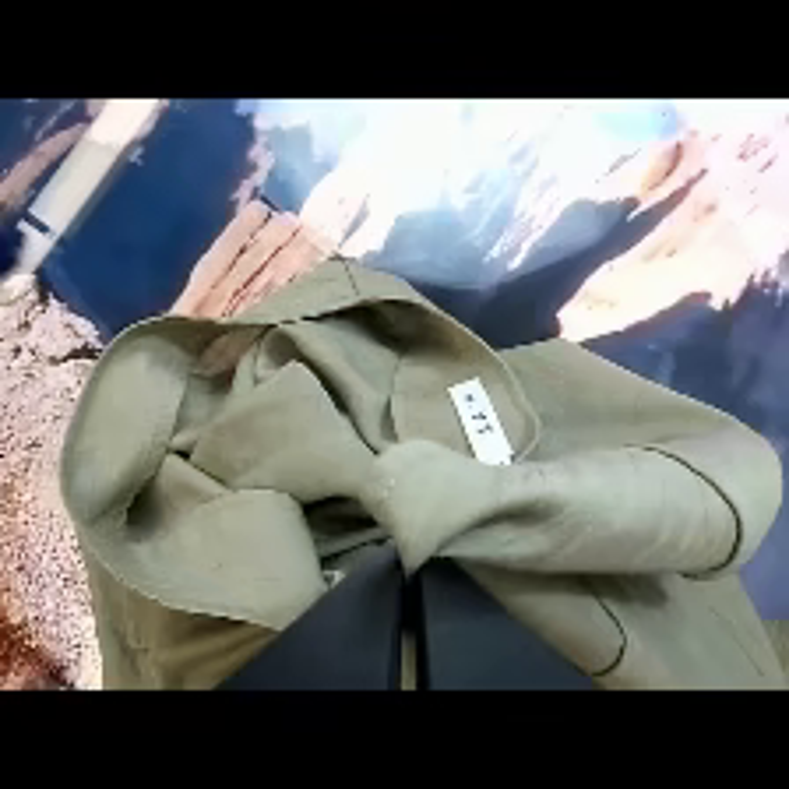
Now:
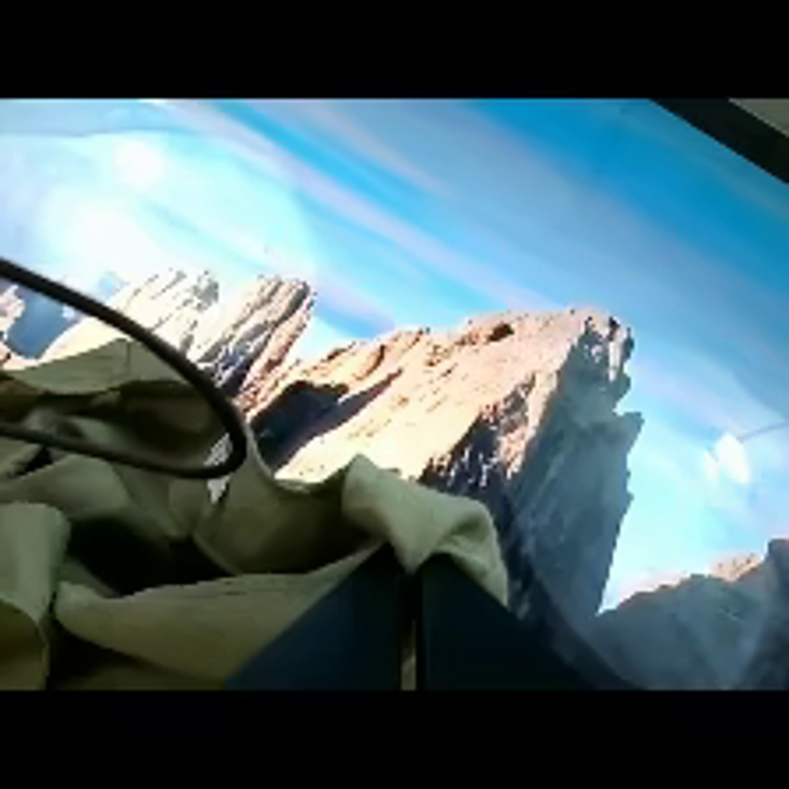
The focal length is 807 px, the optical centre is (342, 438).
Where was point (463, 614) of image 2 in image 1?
on the gripper
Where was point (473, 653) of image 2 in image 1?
on the gripper
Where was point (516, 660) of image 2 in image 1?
on the gripper
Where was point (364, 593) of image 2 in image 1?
on the gripper
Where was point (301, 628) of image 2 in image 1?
on the gripper
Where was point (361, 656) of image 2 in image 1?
on the gripper
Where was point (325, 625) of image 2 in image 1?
on the gripper
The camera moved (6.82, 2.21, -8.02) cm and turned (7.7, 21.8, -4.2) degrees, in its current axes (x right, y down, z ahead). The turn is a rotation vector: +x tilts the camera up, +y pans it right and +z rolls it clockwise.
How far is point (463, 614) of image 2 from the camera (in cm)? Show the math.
In image 1: it moves with the camera, so can't triangulate
Estimated depth ≈ 12.6 cm
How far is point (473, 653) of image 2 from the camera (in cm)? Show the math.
In image 1: it moves with the camera, so can't triangulate
Estimated depth ≈ 11.2 cm
